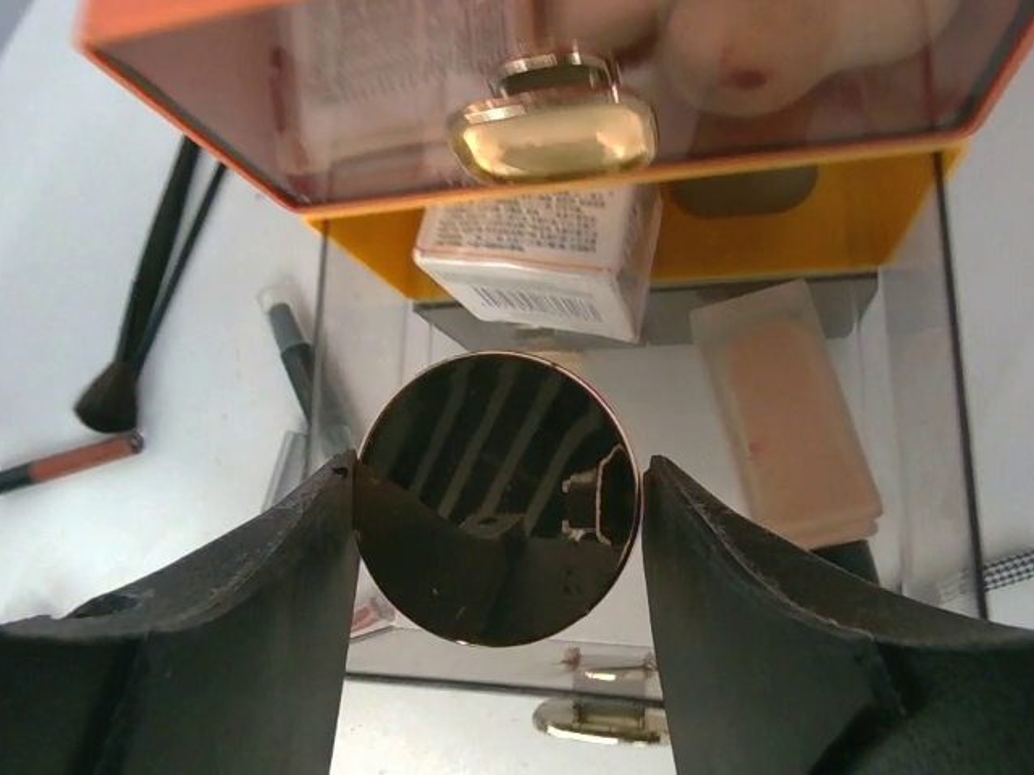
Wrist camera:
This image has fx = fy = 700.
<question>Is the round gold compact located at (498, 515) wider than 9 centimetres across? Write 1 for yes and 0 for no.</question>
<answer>0</answer>
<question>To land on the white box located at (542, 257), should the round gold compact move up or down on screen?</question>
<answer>up</answer>
